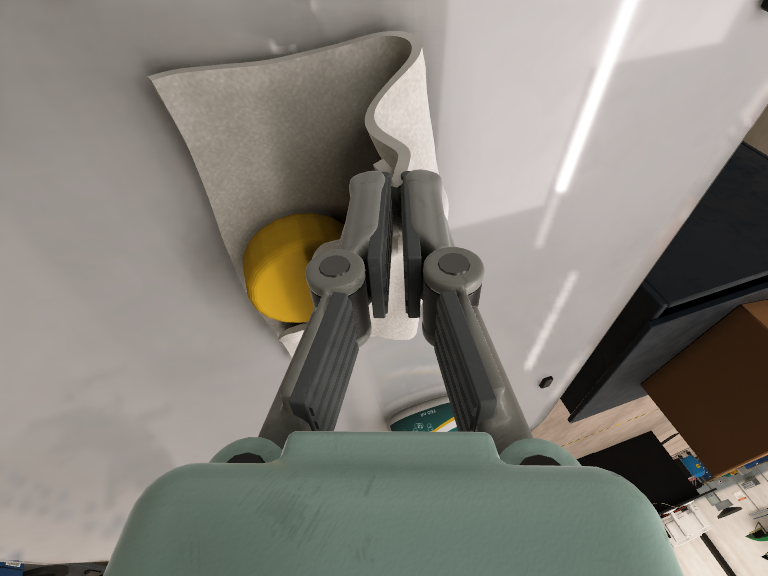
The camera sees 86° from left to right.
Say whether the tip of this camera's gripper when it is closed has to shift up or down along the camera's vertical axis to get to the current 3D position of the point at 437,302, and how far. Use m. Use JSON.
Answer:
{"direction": "down", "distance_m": 0.024}

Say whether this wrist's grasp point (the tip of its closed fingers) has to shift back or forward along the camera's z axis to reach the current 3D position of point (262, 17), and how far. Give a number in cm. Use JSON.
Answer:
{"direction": "forward", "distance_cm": 3.5}

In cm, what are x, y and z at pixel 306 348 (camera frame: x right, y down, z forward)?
(-1.6, 1.3, 8.7)

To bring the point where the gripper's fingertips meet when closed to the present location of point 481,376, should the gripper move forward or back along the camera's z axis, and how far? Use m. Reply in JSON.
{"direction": "back", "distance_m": 0.055}

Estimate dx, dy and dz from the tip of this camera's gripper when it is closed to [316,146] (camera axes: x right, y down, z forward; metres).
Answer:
(-0.039, -0.054, 0.081)

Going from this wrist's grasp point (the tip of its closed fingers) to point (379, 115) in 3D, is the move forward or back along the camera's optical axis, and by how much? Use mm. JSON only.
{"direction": "forward", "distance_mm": 38}

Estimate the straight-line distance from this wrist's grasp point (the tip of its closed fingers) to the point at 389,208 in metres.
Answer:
0.008

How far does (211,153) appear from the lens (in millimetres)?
199

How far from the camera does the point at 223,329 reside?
304 millimetres

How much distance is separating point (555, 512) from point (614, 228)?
0.384 meters

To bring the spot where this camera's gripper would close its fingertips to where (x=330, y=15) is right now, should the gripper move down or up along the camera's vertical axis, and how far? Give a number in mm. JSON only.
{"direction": "up", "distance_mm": 97}

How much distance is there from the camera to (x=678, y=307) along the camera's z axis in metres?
1.711

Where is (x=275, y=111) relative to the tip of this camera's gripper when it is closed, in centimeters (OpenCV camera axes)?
(-5.5, -6.3, 6.0)

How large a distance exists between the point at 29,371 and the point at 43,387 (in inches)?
0.83

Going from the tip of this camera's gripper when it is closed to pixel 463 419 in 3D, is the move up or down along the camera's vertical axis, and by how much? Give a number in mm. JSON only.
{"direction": "down", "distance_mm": 48}

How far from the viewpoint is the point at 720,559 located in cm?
1590.4

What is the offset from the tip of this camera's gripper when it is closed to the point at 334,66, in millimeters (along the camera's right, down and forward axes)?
(-27, -80, 53)

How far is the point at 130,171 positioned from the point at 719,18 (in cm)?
33.7

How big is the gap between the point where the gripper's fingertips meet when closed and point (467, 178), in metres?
0.155

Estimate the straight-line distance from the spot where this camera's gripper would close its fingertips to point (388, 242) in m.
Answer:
0.013
